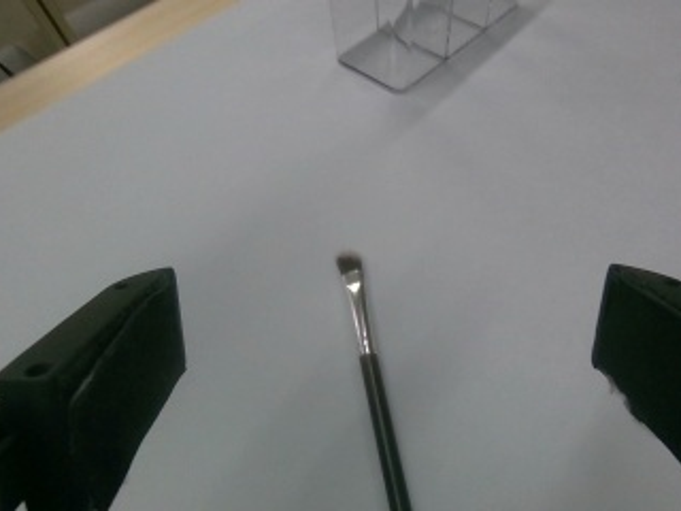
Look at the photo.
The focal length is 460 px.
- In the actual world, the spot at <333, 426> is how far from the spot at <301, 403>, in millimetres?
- 16 mm.
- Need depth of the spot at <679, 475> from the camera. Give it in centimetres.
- 15.6 cm.
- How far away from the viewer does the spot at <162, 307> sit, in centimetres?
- 8.6 cm.
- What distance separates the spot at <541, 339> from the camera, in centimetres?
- 18.7 cm.
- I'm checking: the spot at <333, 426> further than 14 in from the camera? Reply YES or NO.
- NO.
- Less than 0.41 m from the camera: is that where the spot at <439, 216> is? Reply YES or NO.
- YES.
